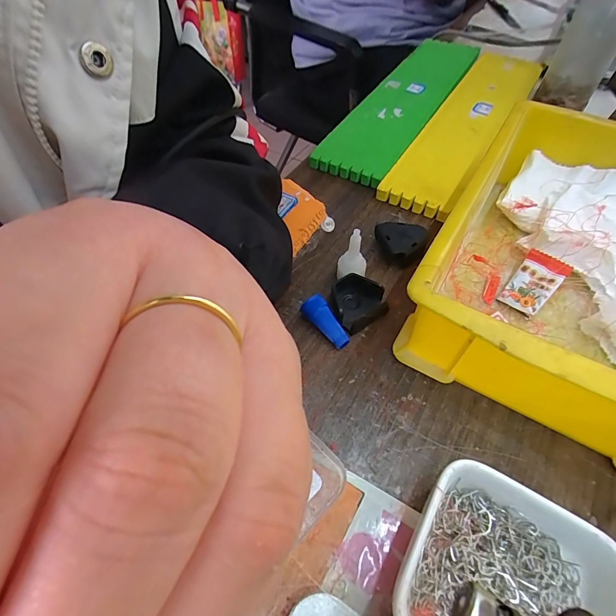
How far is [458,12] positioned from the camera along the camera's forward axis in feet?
2.598

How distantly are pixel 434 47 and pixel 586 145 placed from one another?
33.2 cm

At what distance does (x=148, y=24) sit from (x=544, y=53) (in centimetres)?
57.0

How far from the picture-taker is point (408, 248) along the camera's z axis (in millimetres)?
283

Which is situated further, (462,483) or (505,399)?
(505,399)

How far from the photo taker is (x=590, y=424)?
0.618ft

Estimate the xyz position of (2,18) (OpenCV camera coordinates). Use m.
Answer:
(-0.115, -0.109, 0.138)

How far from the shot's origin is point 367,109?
0.416m

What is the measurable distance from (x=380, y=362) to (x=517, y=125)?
22.4cm

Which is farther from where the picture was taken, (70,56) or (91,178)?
(91,178)

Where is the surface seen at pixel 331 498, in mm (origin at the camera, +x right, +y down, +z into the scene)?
(12, 100, 191)

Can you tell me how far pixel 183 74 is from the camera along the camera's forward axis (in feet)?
0.726

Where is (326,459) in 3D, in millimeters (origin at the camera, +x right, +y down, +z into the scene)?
(10, 84, 202)

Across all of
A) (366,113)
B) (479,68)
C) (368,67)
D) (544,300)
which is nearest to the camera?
(544,300)

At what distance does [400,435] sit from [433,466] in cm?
2.3

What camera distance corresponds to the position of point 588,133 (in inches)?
11.48

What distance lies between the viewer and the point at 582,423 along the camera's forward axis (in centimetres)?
19.2

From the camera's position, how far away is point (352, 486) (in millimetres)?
196

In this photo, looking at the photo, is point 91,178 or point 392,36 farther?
point 392,36

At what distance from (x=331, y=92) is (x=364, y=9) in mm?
151

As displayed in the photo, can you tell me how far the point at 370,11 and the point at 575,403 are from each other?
2.691 feet

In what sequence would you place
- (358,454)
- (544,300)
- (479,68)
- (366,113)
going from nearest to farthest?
(358,454) < (544,300) < (366,113) < (479,68)

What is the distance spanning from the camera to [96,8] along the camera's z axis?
156 millimetres
